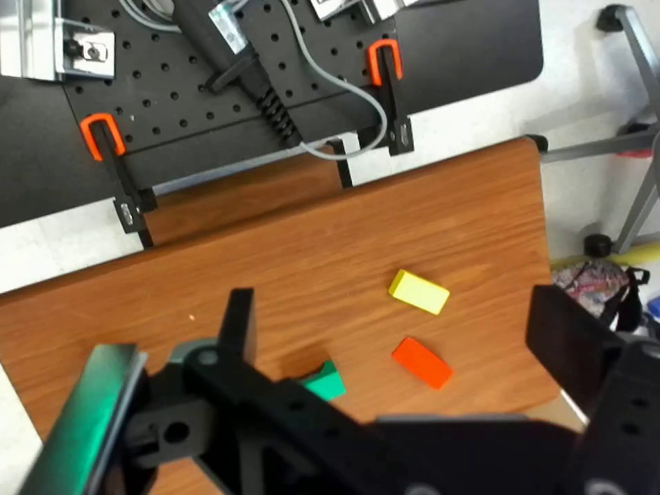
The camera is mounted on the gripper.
**Find which of the spot at pixel (244, 23) and the spot at pixel (551, 102) lies farther from the camera.
A) the spot at pixel (244, 23) B) the spot at pixel (551, 102)**
B

**Estimate the distance from the camera to the spot at pixel (23, 258).
A) 0.60 metres B) 5.69 metres C) 2.68 metres D) 1.26 metres**
D

**Compute the depth of the spot at pixel (141, 167) in camera coordinates.
A) 0.49 metres B) 0.22 metres**
A

**How much distance separates the camera from the spot at pixel (611, 318)?
A) 1.33 metres B) 0.69 metres C) 2.60 metres**
A

